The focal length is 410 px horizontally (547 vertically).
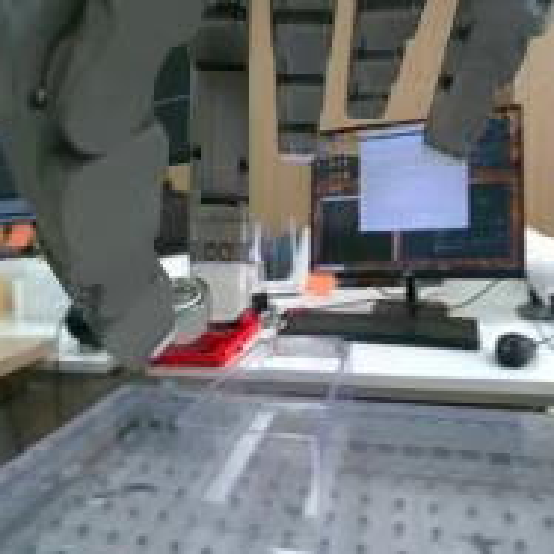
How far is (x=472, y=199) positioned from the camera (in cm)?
99.6

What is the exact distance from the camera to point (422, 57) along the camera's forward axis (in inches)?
98.79

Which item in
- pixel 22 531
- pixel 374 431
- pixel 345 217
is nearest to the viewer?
pixel 22 531

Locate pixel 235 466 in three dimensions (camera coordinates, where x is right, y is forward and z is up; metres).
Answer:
(-0.033, 0.329, -0.115)

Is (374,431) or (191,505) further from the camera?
(374,431)

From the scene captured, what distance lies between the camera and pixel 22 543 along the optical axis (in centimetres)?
28.5

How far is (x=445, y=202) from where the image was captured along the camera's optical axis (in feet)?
3.348

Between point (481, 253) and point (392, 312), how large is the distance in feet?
0.784

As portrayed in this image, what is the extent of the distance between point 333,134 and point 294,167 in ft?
5.349

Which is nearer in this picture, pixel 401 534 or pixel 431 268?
pixel 401 534

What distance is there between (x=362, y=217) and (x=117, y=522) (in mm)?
914

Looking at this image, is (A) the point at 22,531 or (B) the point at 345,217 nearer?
(A) the point at 22,531

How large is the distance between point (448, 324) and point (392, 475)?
2.166ft

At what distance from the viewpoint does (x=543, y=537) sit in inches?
10.59

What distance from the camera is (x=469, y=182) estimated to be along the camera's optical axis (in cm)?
100.0

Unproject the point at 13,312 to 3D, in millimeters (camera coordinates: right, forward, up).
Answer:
(-888, 1359, -90)

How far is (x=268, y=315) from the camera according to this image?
3.640 feet

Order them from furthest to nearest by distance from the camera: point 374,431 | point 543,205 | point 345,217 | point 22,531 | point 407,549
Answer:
point 543,205
point 345,217
point 374,431
point 22,531
point 407,549

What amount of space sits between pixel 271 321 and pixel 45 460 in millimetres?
723

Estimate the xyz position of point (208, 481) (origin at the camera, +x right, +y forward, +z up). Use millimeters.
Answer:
(-55, 330, -124)

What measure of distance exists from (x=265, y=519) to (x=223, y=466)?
58 mm

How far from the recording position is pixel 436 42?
2.485 m

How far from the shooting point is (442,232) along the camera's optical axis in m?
1.021
